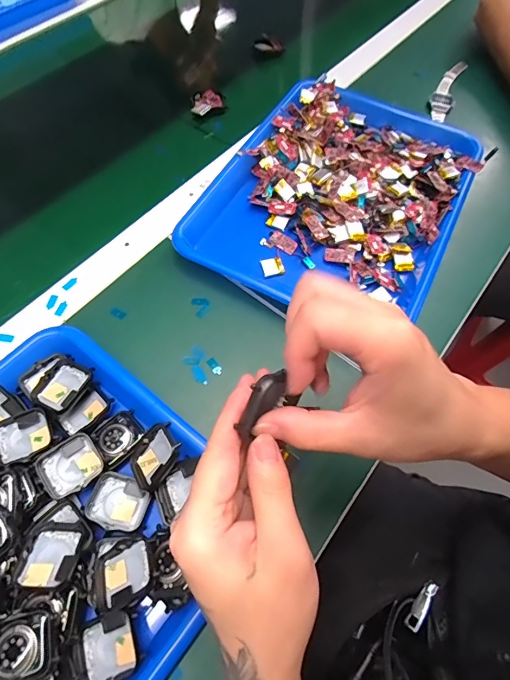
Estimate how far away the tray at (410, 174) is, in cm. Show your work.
Endpoints: (183, 216), (417, 319)
True span: about 29.1 cm
Span in the image = sqrt((417 - 183)^2 + (319 - 216)^2) = 256 px
Focal length: about 400 px
Depth = focal length * true span / span in the image = 400 * 29.1 / 256 = 45.5 cm
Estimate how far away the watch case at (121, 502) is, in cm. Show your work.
Endpoints: (131, 477), (106, 530)
True span: about 4.4 cm
Span in the image = sqrt((131 - 106)^2 + (530 - 477)^2) = 59 px
Depth = focal length * true span / span in the image = 400 * 4.4 / 59 = 29.8 cm
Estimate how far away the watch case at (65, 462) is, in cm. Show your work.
Endpoints: (41, 483), (97, 450)
True span: about 4.9 cm
Span in the image = sqrt((97 - 41)^2 + (483 - 450)^2) = 65 px
Depth = focal length * true span / span in the image = 400 * 4.9 / 65 = 30.2 cm
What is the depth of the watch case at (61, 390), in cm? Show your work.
Endpoints: (77, 364), (45, 408)
True span: about 4.6 cm
Span in the image = sqrt((77 - 45)^2 + (408 - 364)^2) = 54 px
Depth = focal length * true span / span in the image = 400 * 4.6 / 54 = 34.1 cm
